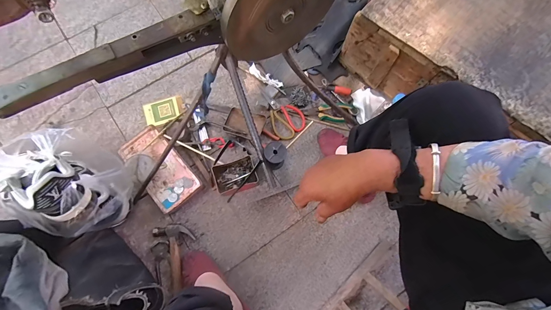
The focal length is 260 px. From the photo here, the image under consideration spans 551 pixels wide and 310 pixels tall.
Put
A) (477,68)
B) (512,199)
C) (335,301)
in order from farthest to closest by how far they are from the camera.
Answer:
(335,301)
(477,68)
(512,199)

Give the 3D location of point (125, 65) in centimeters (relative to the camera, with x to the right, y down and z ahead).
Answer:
(-17.9, -10.7, 30.8)

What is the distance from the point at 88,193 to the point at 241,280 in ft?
1.368

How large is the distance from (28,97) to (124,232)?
512 millimetres

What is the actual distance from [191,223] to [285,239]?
260 mm

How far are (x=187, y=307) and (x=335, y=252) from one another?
415mm

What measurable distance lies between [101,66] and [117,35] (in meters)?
0.664

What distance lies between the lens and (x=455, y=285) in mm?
328

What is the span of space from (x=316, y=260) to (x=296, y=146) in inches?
12.63

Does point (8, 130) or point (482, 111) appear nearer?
point (482, 111)

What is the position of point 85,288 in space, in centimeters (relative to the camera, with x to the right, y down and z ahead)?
(-35.4, 24.9, 48.0)

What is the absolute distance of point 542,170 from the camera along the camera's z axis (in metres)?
0.236

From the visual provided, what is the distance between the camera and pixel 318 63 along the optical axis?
80.1 centimetres

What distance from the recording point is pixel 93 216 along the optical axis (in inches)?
22.48

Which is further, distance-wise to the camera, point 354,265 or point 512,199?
point 354,265

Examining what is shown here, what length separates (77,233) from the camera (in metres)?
0.564

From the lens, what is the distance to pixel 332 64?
0.817 m

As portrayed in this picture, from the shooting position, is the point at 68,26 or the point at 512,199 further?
the point at 68,26

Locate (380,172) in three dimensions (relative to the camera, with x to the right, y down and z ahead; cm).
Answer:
(11.9, 2.0, 29.2)

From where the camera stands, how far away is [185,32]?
315mm

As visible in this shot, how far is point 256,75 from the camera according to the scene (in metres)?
0.795

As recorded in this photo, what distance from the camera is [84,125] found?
75.0cm

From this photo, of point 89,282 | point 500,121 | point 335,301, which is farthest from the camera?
point 335,301
